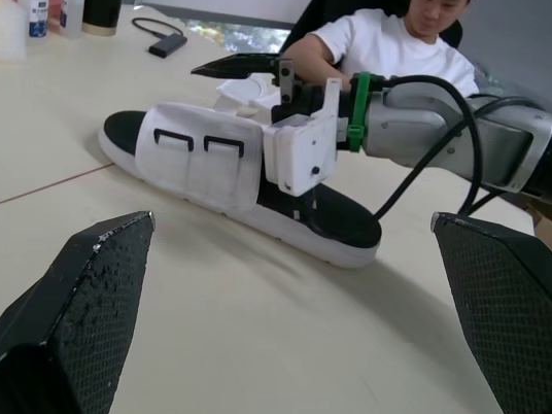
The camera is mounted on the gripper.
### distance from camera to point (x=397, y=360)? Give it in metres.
0.285 metres

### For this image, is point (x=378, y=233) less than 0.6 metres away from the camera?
Yes

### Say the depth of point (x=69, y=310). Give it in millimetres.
60 millimetres

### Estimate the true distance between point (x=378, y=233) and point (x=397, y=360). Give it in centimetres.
10.7 centimetres

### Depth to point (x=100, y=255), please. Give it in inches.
2.8 inches

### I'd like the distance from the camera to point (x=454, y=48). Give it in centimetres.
98.1 centimetres

